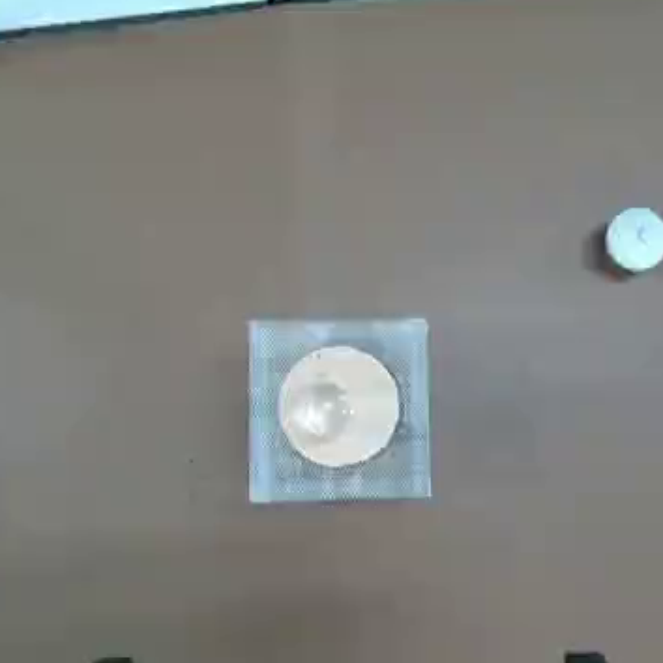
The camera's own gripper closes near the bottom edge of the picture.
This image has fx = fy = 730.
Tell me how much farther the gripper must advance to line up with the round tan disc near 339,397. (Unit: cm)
34.7 cm
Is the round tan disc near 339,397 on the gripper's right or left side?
left
